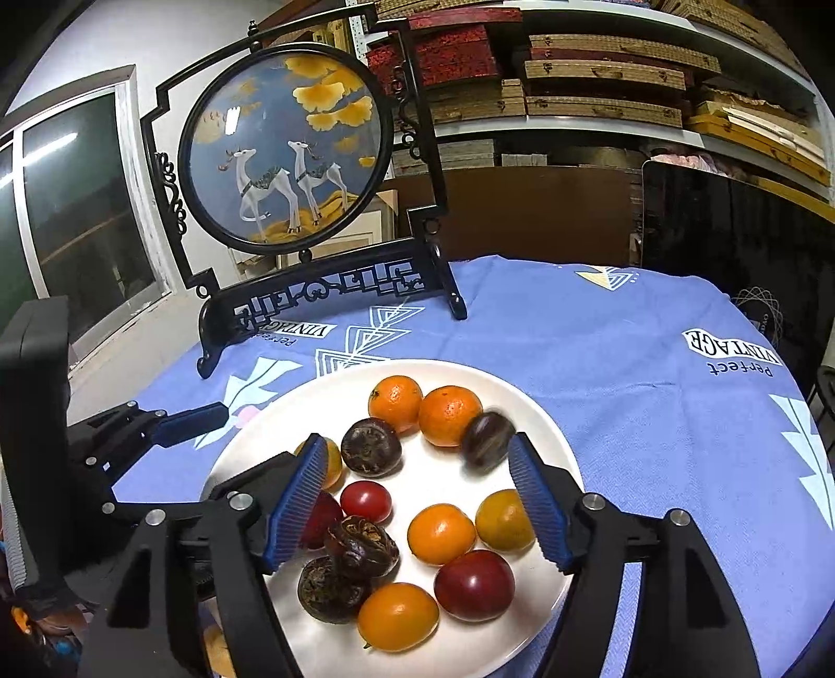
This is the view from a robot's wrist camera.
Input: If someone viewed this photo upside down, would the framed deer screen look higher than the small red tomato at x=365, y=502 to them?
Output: no
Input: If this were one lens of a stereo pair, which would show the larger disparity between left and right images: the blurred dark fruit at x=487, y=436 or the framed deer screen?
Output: the blurred dark fruit
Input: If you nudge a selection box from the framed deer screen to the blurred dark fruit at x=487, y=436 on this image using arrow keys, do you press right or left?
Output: right
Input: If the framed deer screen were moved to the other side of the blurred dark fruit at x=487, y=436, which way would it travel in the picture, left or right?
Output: right
